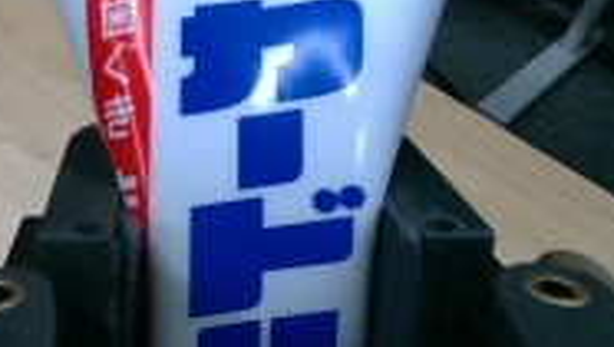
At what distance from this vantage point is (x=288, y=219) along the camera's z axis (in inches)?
3.20

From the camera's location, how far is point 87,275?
7.0cm

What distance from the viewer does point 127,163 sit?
77 mm

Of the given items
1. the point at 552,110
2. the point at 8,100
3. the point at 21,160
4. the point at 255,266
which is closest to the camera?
the point at 255,266

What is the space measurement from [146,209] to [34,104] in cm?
37.3

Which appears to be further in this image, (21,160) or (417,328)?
(21,160)

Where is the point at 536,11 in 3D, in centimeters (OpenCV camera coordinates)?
(57.0, -41.4, 192.9)

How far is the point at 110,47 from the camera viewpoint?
7.3cm

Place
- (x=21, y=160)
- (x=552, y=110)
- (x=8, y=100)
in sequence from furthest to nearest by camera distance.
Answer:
(x=552, y=110) > (x=8, y=100) > (x=21, y=160)

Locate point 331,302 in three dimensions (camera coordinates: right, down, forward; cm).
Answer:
(0.2, 1.5, 8.5)

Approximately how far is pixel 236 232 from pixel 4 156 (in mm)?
346

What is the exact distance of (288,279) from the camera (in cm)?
8.3

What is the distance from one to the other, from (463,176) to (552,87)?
1.348 meters

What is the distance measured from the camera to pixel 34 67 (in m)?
0.438

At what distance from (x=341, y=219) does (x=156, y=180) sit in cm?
2.1

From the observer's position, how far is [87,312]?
71mm

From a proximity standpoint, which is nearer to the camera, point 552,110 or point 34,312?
point 34,312

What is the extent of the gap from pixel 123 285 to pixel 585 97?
5.825 ft

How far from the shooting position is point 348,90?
7.9cm

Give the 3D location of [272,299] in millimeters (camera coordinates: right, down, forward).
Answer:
(-4, 14, 83)

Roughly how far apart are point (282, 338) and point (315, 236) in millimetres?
13

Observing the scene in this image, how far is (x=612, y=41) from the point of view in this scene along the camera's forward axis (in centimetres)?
190.7

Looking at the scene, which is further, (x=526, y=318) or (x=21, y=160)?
(x=21, y=160)
